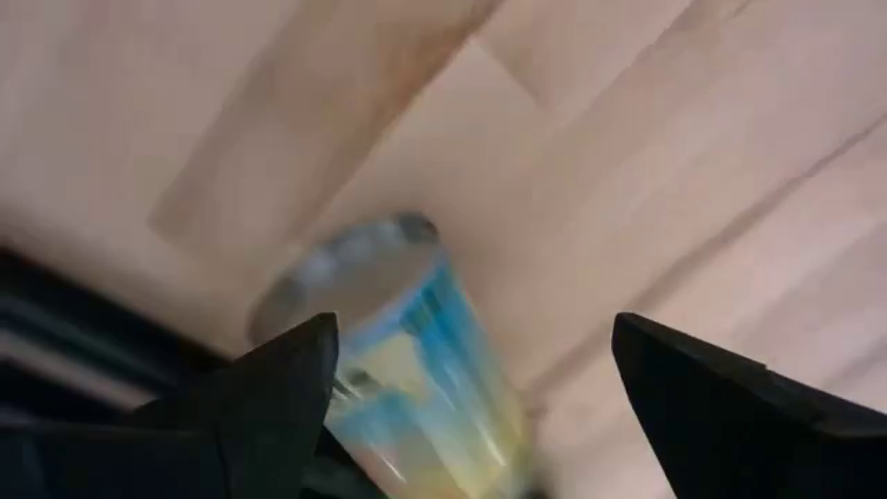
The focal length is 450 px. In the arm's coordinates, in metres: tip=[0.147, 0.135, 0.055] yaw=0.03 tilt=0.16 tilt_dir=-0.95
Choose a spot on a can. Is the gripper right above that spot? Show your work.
Can: at (395, 345)
Going straight down, the gripper lands at: (449, 211)
Offset right in the image ≈ -0.022 m
Offset up in the image ≈ -0.019 m
Image right, in the arm's axes = (cos(yaw), sin(yaw)) = (cos(0.03), sin(0.03)) = (1.000, 0.030)
Image up, in the arm's axes = (-sin(yaw), cos(yaw)) = (-0.030, 1.000)
Move = offset right * image right + offset up * image up = -0.022 * (1.000, 0.030) + (-0.019) * (-0.030, 1.000) = (-0.021, -0.020) m
New position = tip + move = (0.147, 0.135) + (-0.021, -0.020) = (0.126, 0.115) m
Length of the move = sqrt((-0.021)^2 + (-0.020)^2) = 0.029 m
Lined up (within 0.02 m)? 0.029 >= 0.02, so no
